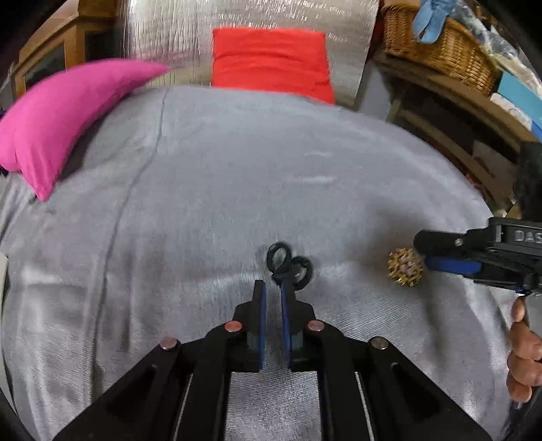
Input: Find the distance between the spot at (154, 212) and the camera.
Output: 19.1 centimetres
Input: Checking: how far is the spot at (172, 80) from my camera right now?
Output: 58.3 centimetres
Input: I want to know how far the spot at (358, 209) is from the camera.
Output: 21.0 centimetres
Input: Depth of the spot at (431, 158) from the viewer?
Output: 36.8 centimetres
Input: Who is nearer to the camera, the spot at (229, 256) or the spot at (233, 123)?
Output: The spot at (229, 256)
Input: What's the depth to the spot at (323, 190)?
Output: 22.7 centimetres
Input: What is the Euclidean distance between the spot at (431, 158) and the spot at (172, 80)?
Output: 89.9 centimetres
